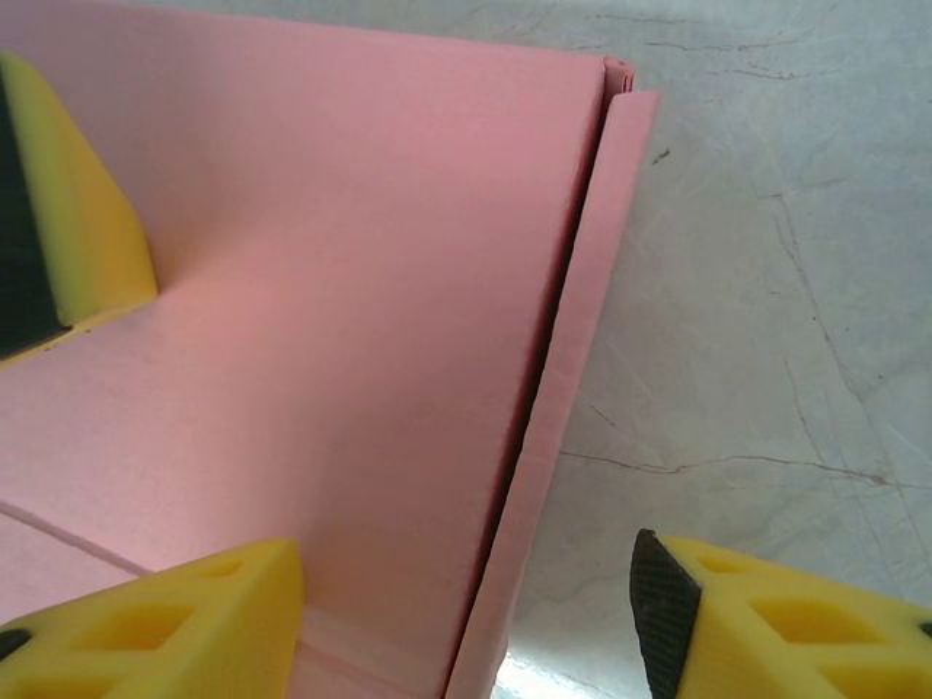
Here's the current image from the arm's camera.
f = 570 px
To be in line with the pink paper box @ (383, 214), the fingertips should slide 14 mm left.
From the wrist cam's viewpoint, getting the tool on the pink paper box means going up.
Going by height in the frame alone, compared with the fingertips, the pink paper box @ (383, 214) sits higher.
